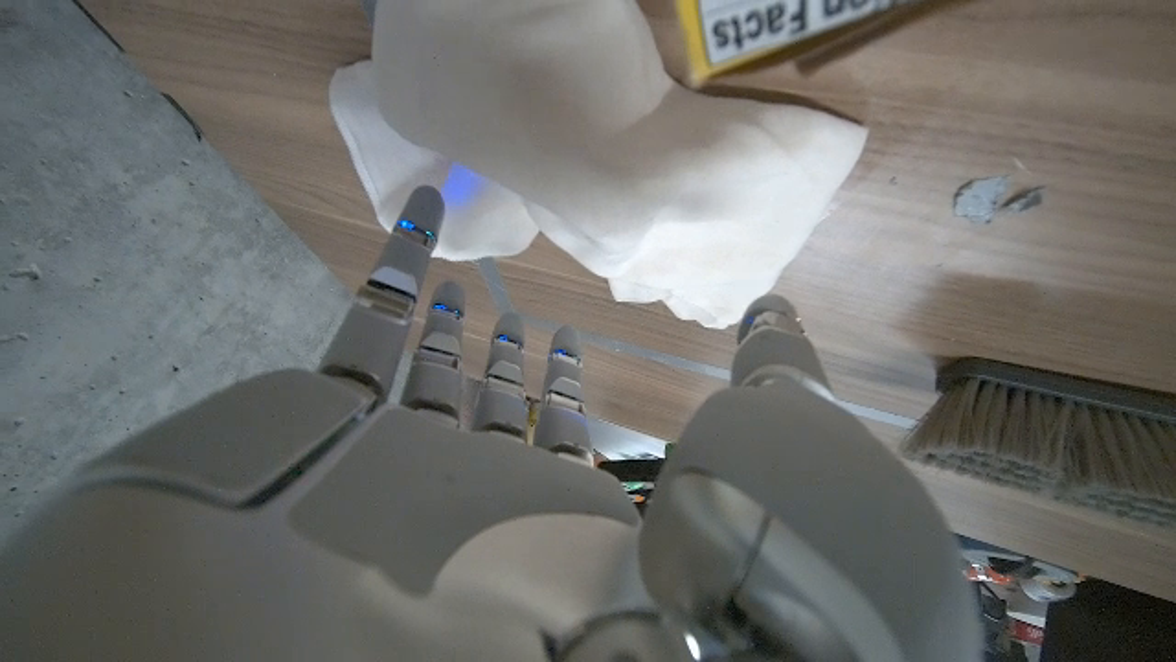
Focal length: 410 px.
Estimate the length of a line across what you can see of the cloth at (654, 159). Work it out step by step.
Real size ~ 24.4 cm
Edge pixels: (335, 77), (828, 204)
Apparent size = sqrt((828 - 335)**2 + (204 - 77)**2) = 509 px
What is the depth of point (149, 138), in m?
0.296
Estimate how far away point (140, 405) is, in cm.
33.1
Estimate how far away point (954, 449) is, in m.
0.226
